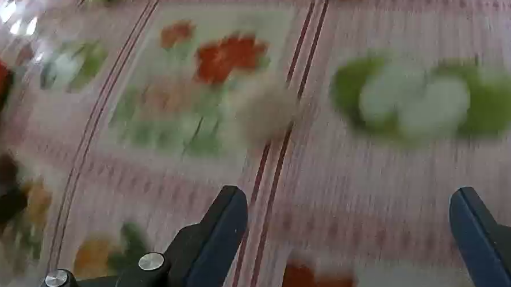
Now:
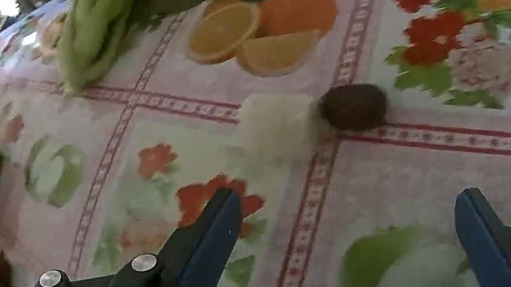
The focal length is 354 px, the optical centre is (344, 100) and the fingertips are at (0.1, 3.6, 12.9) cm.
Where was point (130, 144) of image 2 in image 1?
[152, 28]
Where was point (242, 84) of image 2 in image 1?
out of view
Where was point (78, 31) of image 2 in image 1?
out of view
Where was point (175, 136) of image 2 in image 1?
[195, 13]
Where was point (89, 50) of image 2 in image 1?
out of view
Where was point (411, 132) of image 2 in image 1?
out of view
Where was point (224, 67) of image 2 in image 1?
out of view
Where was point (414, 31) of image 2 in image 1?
out of view
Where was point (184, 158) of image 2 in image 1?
[201, 28]
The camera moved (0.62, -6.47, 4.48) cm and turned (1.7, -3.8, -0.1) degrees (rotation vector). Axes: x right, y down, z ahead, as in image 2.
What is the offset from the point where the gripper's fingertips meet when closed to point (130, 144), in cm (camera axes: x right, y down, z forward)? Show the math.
Match in image 1: (152, 28)
Lens distortion: too large to triangulate
Estimated depth ~ 16.6 cm
Right of the camera ~ -11.6 cm
Down from the camera ~ 2.4 cm
Offset = (right, down, depth) - fingertips = (-11.6, 2.4, 16.6) - (0.1, 3.6, 12.9) = (-11.7, -1.2, 3.7) cm
Is that point where the fingertips would close? no
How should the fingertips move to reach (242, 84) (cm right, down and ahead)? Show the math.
Match in image 1: out of view, so can't triangulate
Estimated depth ~ 17.2 cm
Right of the camera = (x - centre x) * depth / focal length = (242 - 344) * 17.2 / 354 = -5.0 cm
Down from the camera = (y - centre y) * depth / focal length = (84 - 100) * 17.2 / 354 = -0.8 cm
Offset = (right, down, depth) - fingertips = (-5.0, -0.8, 17.2) - (0.1, 3.6, 12.9) = (-5.1, -4.4, 4.3) cm
Is that point where the fingertips would close? no
